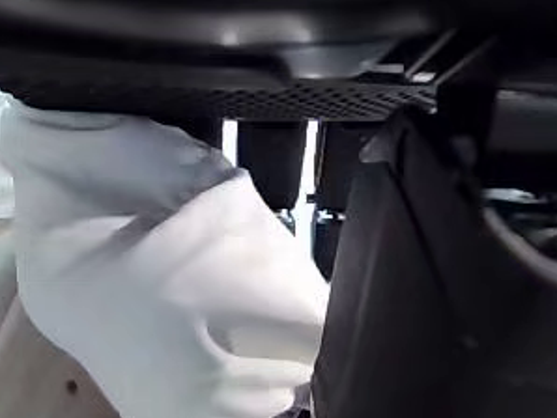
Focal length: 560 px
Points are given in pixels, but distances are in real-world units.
The estimated distance from pixel (314,90) to pixel (107,116) is 38 millimeters.
The distance from the camera to pixel (417,361) comes out to 52 millimeters.
Along the camera's viewing axis, pixel (348,327) is 63 millimeters out.
From pixel (417,361) to pixel (348,327) it is 12 millimeters.
Relative to the camera, pixel (227,249) sits at a depth of 96 millimeters.
Pixel (314,90) has a depth from the camera of 66 millimeters.
The scene depth at pixel (107,116) is 87 millimeters.
